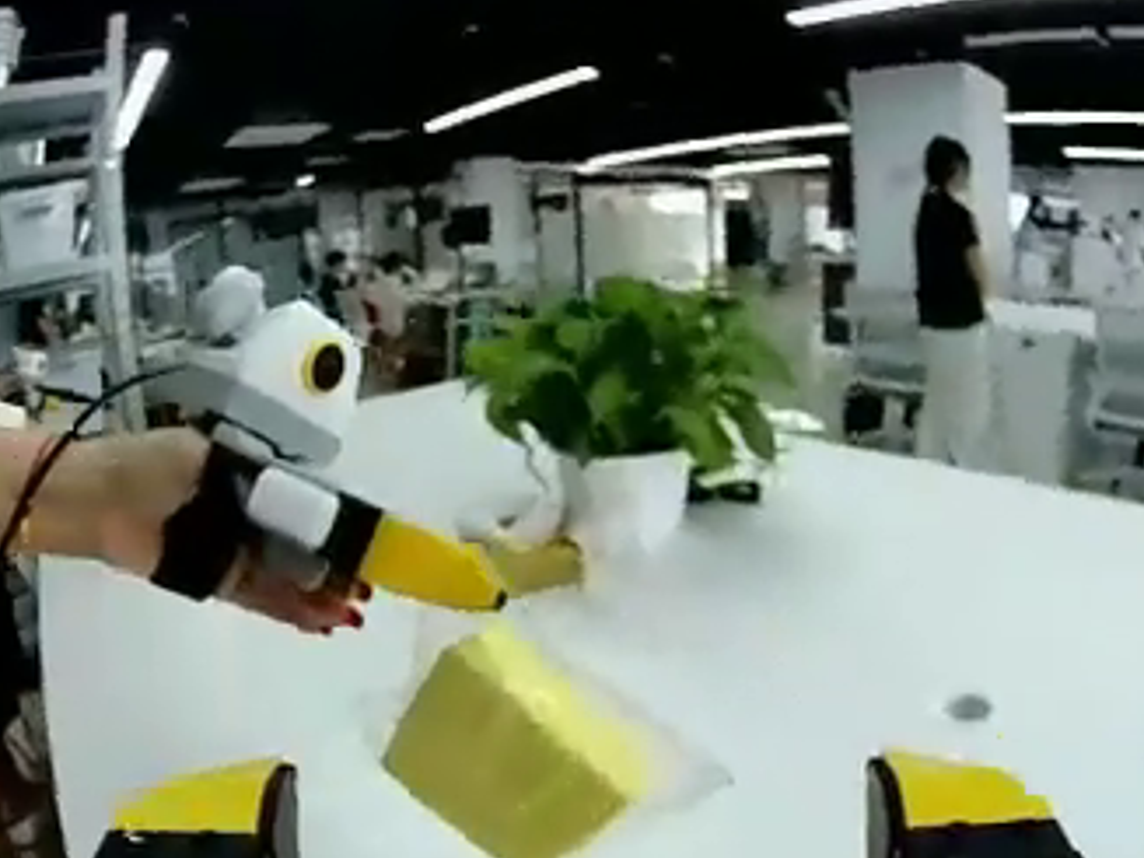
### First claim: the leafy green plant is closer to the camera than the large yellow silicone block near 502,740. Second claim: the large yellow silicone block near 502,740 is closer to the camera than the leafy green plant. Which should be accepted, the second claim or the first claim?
the second claim

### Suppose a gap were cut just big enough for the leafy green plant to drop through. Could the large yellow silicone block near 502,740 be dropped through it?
yes

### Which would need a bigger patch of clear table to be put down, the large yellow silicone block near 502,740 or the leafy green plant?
the leafy green plant

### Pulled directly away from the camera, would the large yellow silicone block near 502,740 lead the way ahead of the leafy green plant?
no

